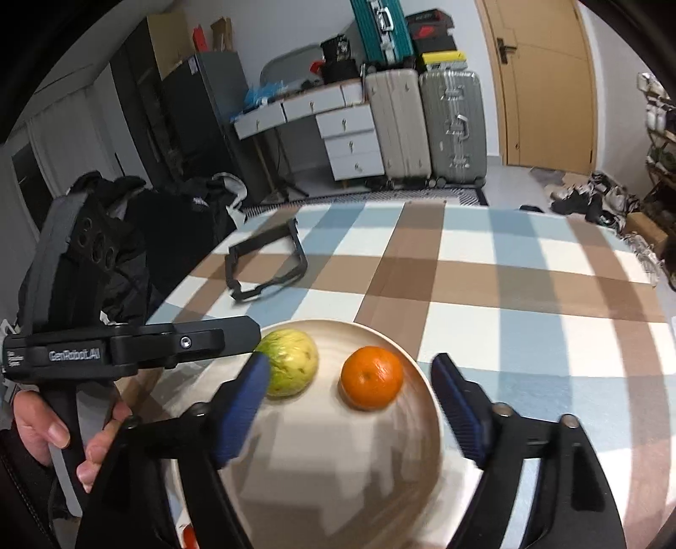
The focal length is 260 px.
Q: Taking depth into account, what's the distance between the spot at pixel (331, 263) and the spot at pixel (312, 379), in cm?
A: Best guess: 17.0 centimetres.
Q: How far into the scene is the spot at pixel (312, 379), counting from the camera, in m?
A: About 0.213 metres.
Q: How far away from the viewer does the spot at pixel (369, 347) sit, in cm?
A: I'd say 18.4 centimetres.
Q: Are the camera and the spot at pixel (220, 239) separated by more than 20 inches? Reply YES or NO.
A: YES
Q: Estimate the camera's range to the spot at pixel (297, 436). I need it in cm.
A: The camera is 17.8 centimetres from the spot at pixel (297, 436).
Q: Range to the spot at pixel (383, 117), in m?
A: Estimated at 1.456 metres.
